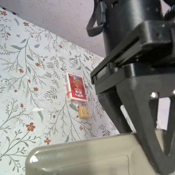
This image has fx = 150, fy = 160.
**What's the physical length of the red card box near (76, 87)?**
9.2 cm.

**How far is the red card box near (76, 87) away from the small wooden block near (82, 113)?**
7.5 cm.

